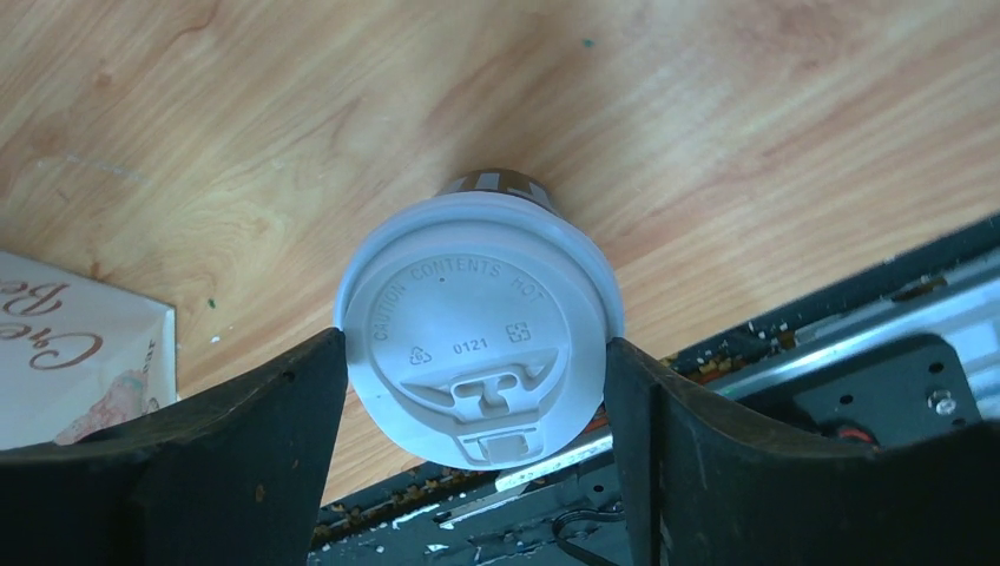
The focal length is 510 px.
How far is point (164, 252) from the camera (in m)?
0.266
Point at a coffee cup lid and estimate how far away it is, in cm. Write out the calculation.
Pixel: (478, 326)
Edge pixels: (413, 205), (553, 453)
Size in the image = sqrt((553 - 413)^2 + (453 - 205)^2) = 285 px
Actual size ≈ 8.5 cm
Distance = focal length * actual size / size in the image = 510 * 8.5 / 285 = 15.2 cm
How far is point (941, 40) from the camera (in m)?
0.183
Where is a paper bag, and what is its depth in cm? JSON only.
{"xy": [71, 354], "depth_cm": 23.4}
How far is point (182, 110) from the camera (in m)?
0.228
